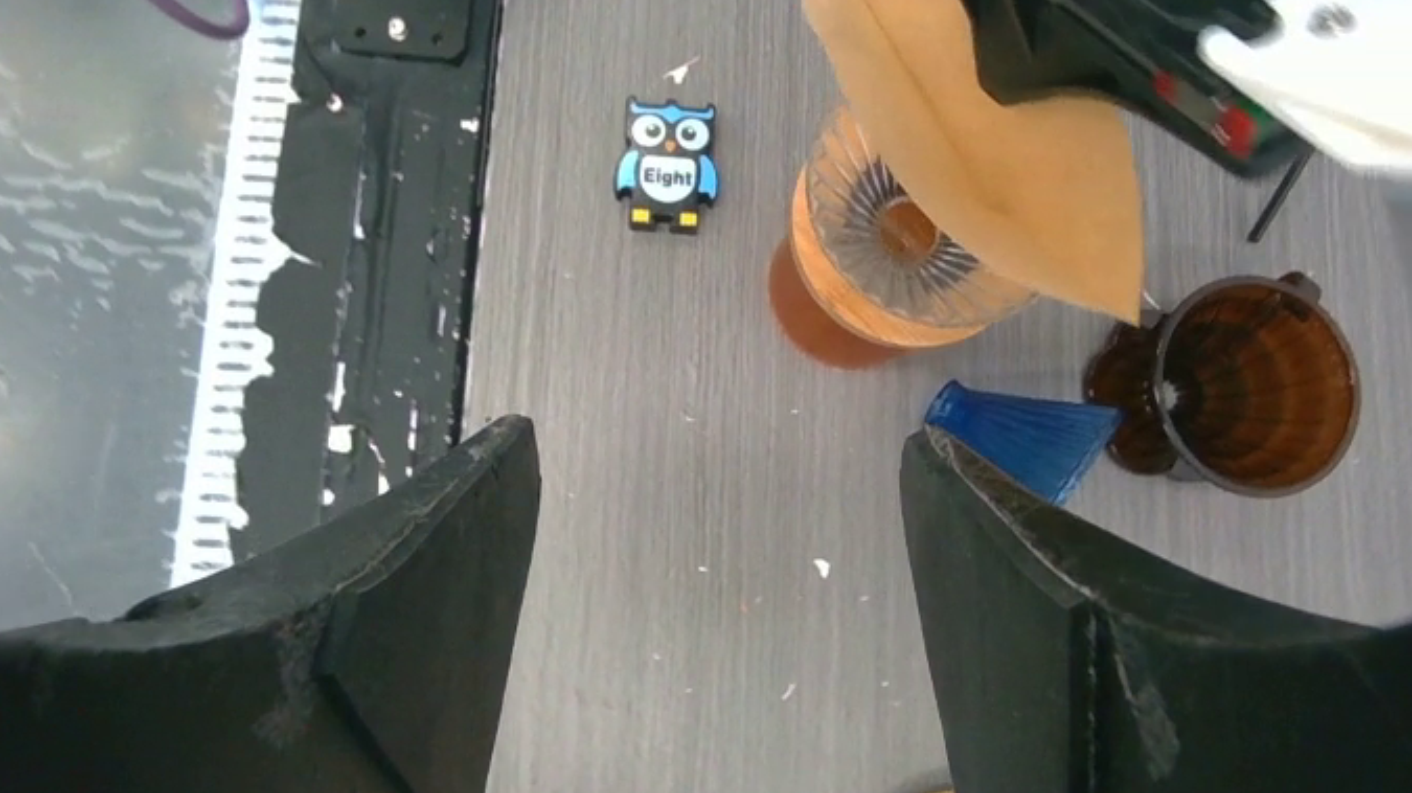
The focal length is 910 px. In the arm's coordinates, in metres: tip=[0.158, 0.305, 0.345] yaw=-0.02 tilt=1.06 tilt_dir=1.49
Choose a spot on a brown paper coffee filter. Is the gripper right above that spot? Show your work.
Brown paper coffee filter: at (1015, 174)
Spot straight below the gripper: (649, 482)
Error right in the image ≈ 0.089 m
Error up in the image ≈ 0.079 m
Image right, in the arm's axes = (cos(yaw), sin(yaw)) = (cos(-0.02), sin(-0.02)) = (1.000, -0.020)
Image up, in the arm's axes = (-sin(yaw), cos(yaw)) = (0.020, 1.000)
Move = error right × image right + error up × image up = 0.089 × (1.000, -0.020) + 0.079 × (0.020, 1.000) = (0.091, 0.077) m
Target = tip + move = (0.158, 0.305) + (0.091, 0.077) = (0.249, 0.382) m
Length of the move = √(0.091² + 0.077²) = 0.119 m
Lined up (within 0.02 m)? 0.119 ≥ 0.02, so no
